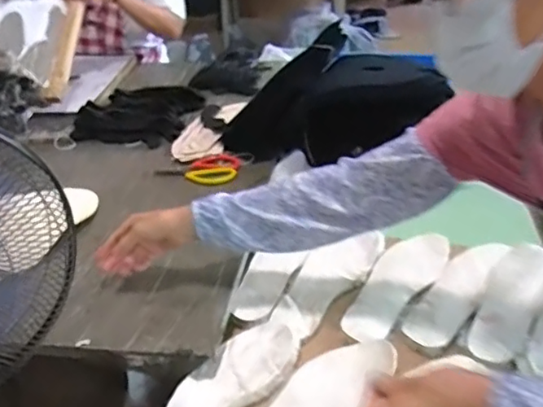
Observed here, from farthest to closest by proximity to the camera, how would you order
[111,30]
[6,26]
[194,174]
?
1. [111,30]
2. [6,26]
3. [194,174]

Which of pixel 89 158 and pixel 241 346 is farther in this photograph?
pixel 89 158

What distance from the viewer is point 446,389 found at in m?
0.512

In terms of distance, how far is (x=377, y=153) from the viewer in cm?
79.5

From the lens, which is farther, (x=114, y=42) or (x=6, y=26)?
(x=114, y=42)

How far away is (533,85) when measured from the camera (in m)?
0.623

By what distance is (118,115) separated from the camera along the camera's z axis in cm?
140.2

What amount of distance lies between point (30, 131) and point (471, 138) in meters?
1.090

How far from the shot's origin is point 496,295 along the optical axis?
0.879 m

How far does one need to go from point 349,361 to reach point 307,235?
0.593ft

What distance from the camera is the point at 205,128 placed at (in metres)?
1.353

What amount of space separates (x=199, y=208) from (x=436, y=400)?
45.4 centimetres

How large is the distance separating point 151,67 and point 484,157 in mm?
1365

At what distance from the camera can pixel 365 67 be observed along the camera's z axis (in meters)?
1.210

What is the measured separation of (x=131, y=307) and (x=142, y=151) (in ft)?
1.749

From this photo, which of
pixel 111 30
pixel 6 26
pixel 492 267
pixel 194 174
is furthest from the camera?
pixel 111 30

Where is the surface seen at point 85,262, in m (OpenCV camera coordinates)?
(-0.305, 0.097, 0.982)

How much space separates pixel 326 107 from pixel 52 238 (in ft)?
2.104

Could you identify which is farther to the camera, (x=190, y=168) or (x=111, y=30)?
(x=111, y=30)

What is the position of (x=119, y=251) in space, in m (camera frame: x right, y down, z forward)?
(-0.227, 0.072, 0.896)

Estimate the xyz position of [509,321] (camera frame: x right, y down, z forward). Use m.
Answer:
(0.326, 0.161, 0.836)

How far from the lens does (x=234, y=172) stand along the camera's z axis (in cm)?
119.4

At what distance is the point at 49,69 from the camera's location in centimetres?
150.4
